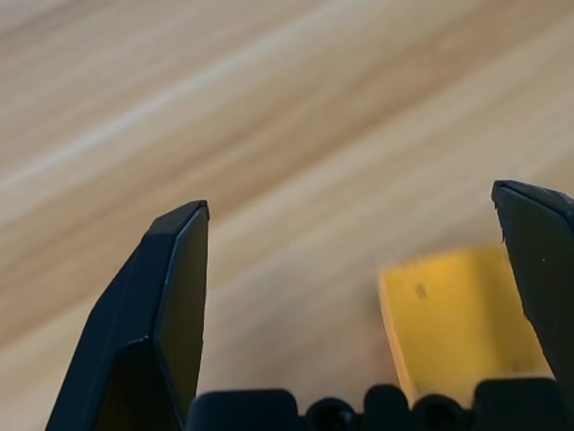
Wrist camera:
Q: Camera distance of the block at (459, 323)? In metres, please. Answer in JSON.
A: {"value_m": 0.143}
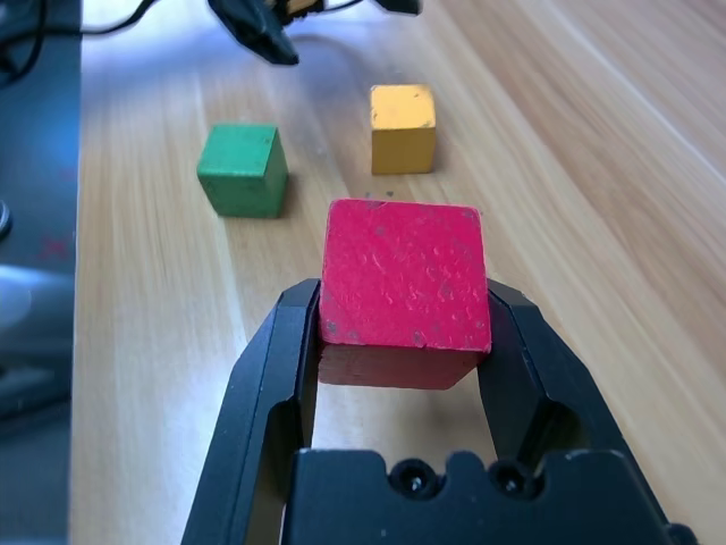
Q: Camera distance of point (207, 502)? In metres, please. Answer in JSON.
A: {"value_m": 0.063}
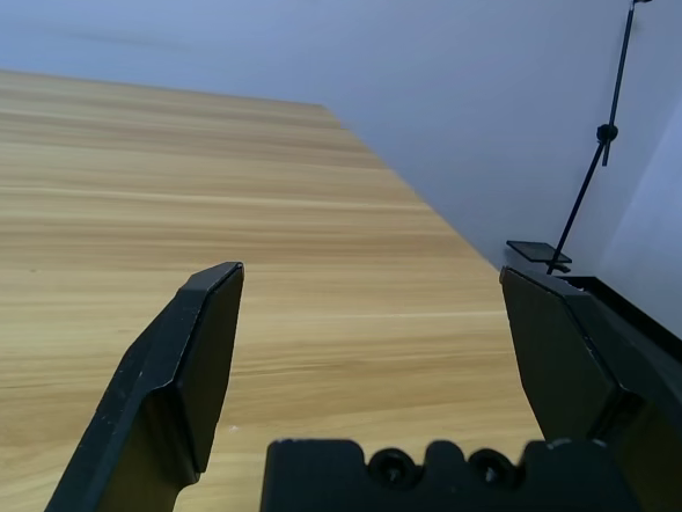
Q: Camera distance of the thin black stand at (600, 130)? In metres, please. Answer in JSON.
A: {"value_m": 1.558}
